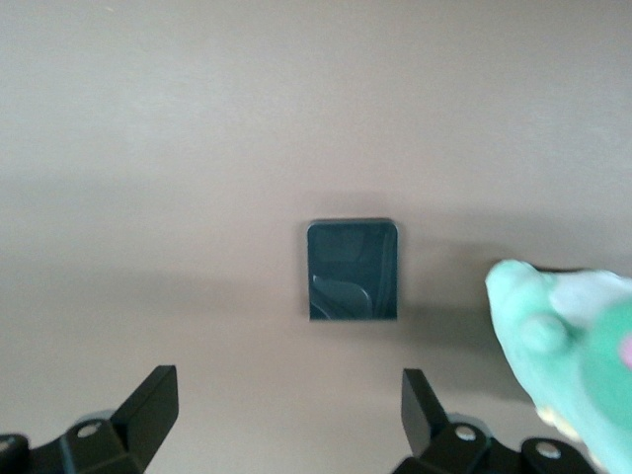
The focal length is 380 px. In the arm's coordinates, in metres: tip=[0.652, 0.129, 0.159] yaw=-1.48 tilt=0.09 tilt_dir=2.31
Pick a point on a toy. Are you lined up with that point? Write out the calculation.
Toy: pixel (573, 355)
Spot straight below the gripper: (317, 277)
Gap right in the picture ≈ 0.149 m
Gap up in the picture ≈ -0.017 m
Picture right, in the arm's axes = (cos(yaw), sin(yaw)) = (cos(-1.48), sin(-1.48)) = (0.091, -0.996)
Picture up, in the arm's axes = (-sin(yaw), cos(yaw)) = (0.996, 0.091)
Move = gap right · picture right + gap up · picture up = 0.149 · (0.091, -0.996) + (-0.017) · (0.996, 0.091) = (-0.003, -0.150) m
Goal = tip + move = (0.652, 0.129) + (-0.003, -0.150) = (0.649, -0.021) m
Length of the move = √((-0.003)² + (-0.150)²) = 0.150 m
Lined up (within 0.02 m)? 0.150 ≥ 0.02, so no
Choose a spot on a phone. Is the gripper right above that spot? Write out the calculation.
Phone: pixel (352, 269)
Spot straight below the gripper: (317, 277)
Gap right in the picture ≈ 0.029 m
Gap up in the picture ≈ 0.006 m
Picture right, in the arm's axes = (cos(yaw), sin(yaw)) = (cos(-1.48), sin(-1.48)) = (0.091, -0.996)
Picture up, in the arm's axes = (-sin(yaw), cos(yaw)) = (0.996, 0.091)
Move = gap right · picture right + gap up · picture up = 0.029 · (0.091, -0.996) + 0.006 · (0.996, 0.091) = (0.009, -0.028) m
Goal = tip + move = (0.652, 0.129) + (0.009, -0.028) = (0.661, 0.101) m
Length of the move = √(0.009² + (-0.028)²) = 0.029 m
Lined up (within 0.02 m)? 0.029 ≥ 0.02, so no
